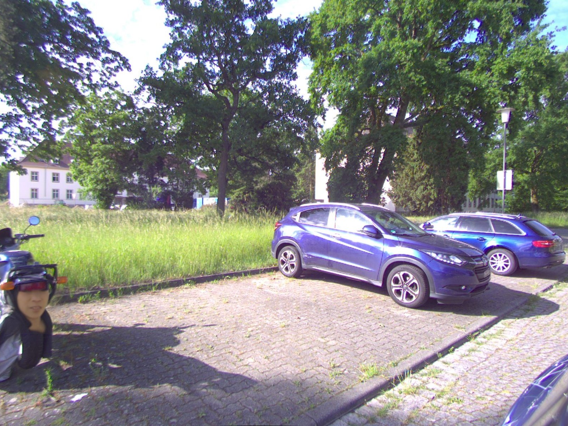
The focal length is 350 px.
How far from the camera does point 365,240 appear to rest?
6276mm

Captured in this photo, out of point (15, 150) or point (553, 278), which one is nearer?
point (553, 278)

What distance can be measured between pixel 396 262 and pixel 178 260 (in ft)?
13.8

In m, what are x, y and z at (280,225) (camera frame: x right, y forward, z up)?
(-0.08, 7.84, -0.28)

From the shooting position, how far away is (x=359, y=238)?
6.38m

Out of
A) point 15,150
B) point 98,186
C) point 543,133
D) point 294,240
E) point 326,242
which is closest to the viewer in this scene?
point 326,242

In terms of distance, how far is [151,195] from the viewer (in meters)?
43.0

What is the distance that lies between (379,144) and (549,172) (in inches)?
1692

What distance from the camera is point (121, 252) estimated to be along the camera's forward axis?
246 inches

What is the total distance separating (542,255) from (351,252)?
5041 millimetres

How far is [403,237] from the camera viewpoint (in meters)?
5.95

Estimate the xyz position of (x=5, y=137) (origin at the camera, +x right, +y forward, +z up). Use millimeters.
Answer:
(-19285, 23061, 5035)

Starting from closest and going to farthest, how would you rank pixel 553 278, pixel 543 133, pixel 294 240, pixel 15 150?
pixel 294 240
pixel 553 278
pixel 15 150
pixel 543 133

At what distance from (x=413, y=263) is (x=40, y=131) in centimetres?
2698

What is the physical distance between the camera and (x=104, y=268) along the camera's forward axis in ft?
19.9

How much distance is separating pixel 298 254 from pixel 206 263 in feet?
6.44

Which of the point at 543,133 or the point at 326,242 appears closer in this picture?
the point at 326,242

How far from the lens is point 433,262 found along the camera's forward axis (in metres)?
5.46

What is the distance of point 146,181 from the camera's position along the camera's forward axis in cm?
4446

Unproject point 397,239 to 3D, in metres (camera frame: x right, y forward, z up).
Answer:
(1.84, 5.93, -0.42)

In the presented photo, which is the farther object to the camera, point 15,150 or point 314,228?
point 15,150

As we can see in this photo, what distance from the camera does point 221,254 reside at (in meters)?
8.15

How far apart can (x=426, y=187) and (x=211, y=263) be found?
4462 cm
